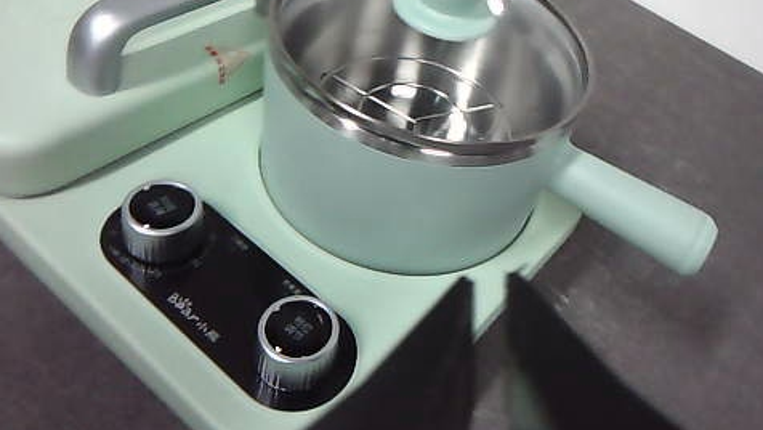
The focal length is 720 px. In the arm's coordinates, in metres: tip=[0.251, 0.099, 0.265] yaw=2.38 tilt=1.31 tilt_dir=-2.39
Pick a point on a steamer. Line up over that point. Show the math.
Steamer: pixel (396, 194)
Spot straight below the gripper: below the image
Gap right in the image ≈ -0.012 m
Gap up in the image ≈ 0.154 m
Image right, in the arm's axes = (cos(yaw), sin(yaw)) = (cos(2.38), sin(2.38)) = (-0.724, 0.690)
Image up, in the arm's axes = (-sin(yaw), cos(yaw)) = (-0.690, -0.724)
Move = gap right · image right + gap up · image up = -0.012 · (-0.724, 0.690) + 0.154 · (-0.690, -0.724) = (-0.098, -0.120) m
Target = tip + move = (0.251, 0.099) + (-0.098, -0.120) = (0.153, -0.021) m
Length of the move = √((-0.098)² + (-0.120)²) = 0.155 m
Lined up before moving (within 0.02 m)? 0.155 ≥ 0.02, so no
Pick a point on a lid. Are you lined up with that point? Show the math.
Lid: pixel (428, 56)
Spot straight below the gripper: below the image
Gap right in the image ≈ -0.006 m
Gap up in the image ≈ 0.268 m
Image right, in the arm's axes = (cos(yaw), sin(yaw)) = (cos(2.38), sin(2.38)) = (-0.724, 0.690)
Image up, in the arm's axes = (-sin(yaw), cos(yaw)) = (-0.690, -0.724)
Move = gap right · image right + gap up · image up = -0.006 · (-0.724, 0.690) + 0.268 · (-0.690, -0.724) = (-0.181, -0.198) m
Target = tip + move = (0.251, 0.099) + (-0.181, -0.198) = (0.070, -0.099) m
Length of the move = √((-0.181)² + (-0.198)²) = 0.268 m
Lined up (within 0.02 m)? 0.268 ≥ 0.02, so no
